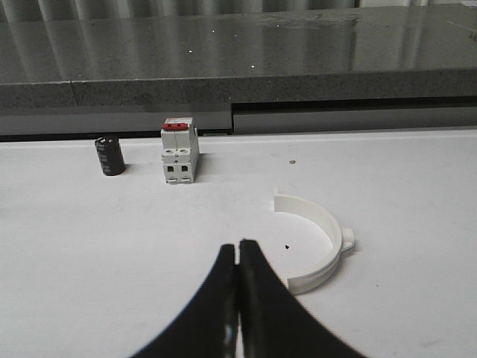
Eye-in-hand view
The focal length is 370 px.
From the viewpoint of this photo, the black cylinder is 47.4 cm away.
The longest visible dimension of the black cylinder is 5.3 cm.
